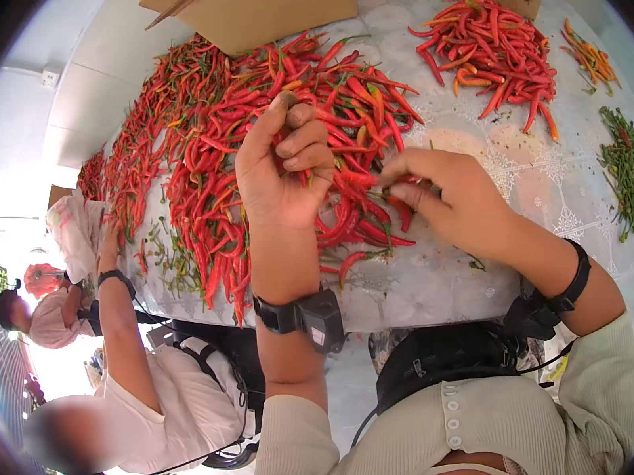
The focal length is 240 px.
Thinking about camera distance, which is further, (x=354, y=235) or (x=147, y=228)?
(x=147, y=228)

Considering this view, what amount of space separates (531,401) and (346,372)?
1.05m

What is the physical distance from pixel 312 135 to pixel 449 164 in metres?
0.10

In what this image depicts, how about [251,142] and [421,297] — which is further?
[421,297]

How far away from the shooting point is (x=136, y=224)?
48.1 centimetres

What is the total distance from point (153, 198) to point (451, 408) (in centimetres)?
64.5

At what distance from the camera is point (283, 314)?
0.22m

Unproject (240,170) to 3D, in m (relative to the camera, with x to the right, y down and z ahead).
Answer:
(-0.059, -0.051, 0.174)

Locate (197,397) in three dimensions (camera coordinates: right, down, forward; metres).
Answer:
(-0.287, 0.373, 0.432)

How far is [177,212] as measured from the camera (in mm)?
372

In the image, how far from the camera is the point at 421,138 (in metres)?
0.25

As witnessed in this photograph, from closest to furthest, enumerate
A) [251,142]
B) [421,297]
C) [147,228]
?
[251,142], [421,297], [147,228]

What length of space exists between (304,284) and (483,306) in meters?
0.20

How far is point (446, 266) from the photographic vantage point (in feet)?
0.76

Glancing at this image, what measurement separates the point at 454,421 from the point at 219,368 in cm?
58.2

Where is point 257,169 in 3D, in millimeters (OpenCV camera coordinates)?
(-44, -50, 172)

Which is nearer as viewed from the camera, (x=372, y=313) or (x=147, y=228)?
(x=372, y=313)

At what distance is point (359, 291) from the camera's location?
0.27 meters

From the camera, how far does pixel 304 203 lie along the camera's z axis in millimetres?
198

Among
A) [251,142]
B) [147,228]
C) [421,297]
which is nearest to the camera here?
[251,142]

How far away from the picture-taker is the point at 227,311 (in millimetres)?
348

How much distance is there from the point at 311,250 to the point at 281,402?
7.08 inches

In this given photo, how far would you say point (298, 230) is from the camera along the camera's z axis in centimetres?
20.3
